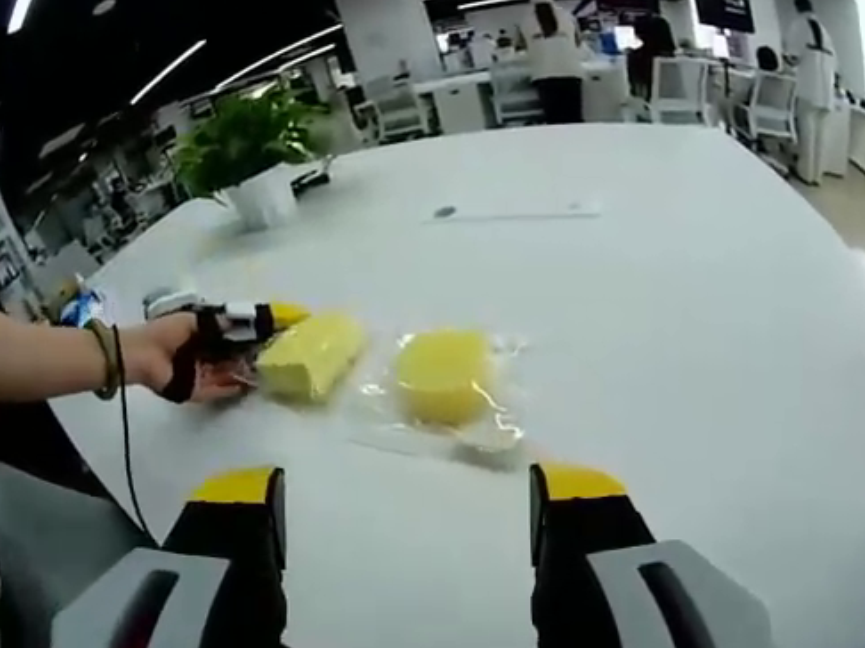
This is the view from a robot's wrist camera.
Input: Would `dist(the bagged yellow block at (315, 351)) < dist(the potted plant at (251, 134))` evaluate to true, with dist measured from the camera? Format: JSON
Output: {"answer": "yes"}
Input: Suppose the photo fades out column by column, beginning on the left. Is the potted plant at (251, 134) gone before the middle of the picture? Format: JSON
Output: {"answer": "yes"}
